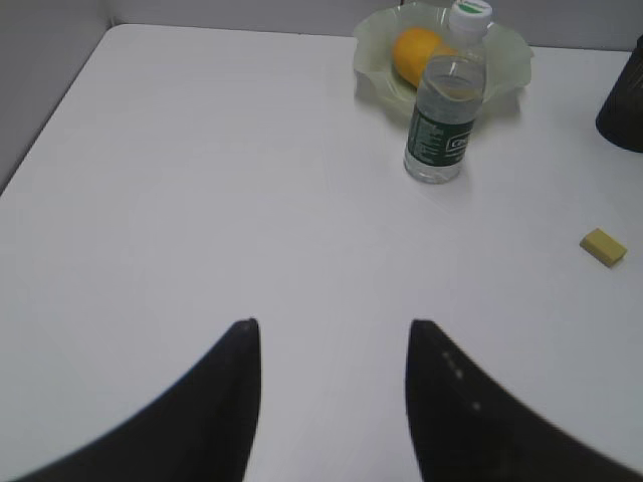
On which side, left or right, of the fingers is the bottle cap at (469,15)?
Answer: Right, judging by the image.
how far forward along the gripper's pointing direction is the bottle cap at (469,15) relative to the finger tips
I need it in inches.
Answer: I'd say 12.5 in.
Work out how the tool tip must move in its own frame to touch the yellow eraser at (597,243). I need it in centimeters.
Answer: Move the gripper 24.2 cm right, 10.3 cm down and 31.0 cm forward.
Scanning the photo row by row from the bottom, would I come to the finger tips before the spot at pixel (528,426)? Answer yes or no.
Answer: No.
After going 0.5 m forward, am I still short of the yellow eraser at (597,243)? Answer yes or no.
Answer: no
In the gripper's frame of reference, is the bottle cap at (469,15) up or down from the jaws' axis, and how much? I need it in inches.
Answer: In gripper coordinates, the vertical correction needed to align with the bottle cap at (469,15) is 3.4 in up.
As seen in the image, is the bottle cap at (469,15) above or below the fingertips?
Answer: The bottle cap at (469,15) appears above the fingertips in the image.
